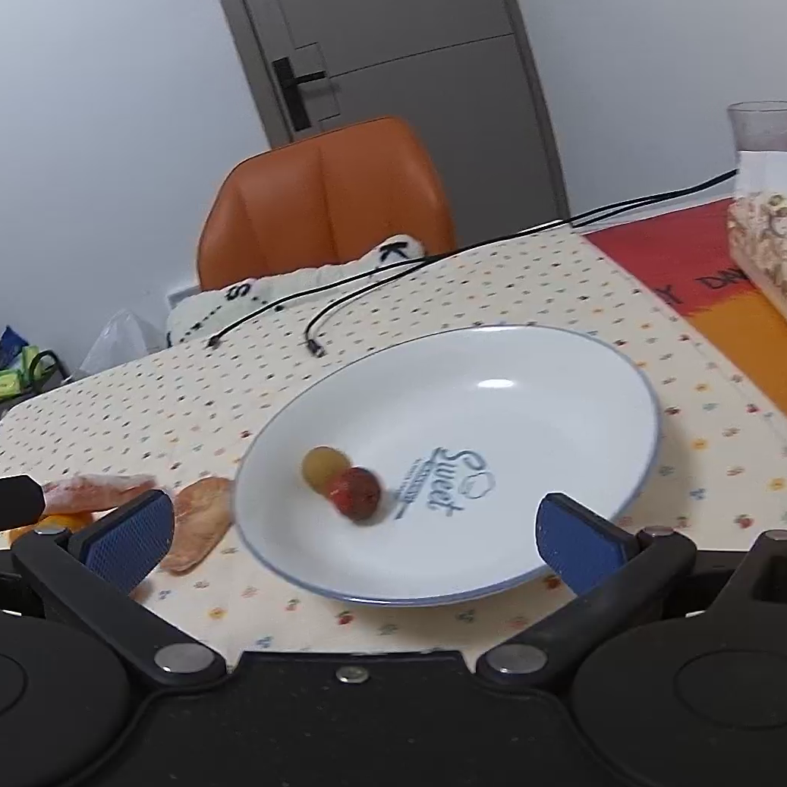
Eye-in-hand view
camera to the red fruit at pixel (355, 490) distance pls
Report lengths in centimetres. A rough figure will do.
26 centimetres.
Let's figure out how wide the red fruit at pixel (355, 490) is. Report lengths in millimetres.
25 millimetres.
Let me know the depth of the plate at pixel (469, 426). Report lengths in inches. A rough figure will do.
12 inches.
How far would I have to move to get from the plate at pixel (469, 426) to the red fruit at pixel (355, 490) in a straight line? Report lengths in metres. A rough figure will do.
0.08 metres.
